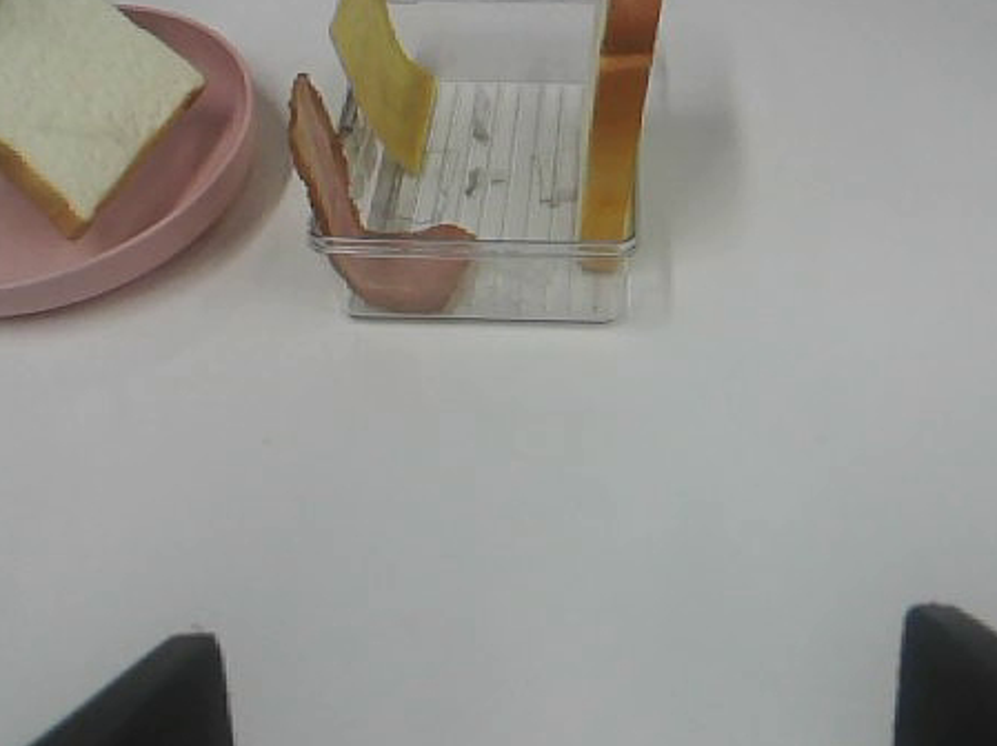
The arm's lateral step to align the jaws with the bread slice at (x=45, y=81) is 7.9 inches to the left.
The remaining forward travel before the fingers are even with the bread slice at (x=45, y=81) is 15.4 inches.
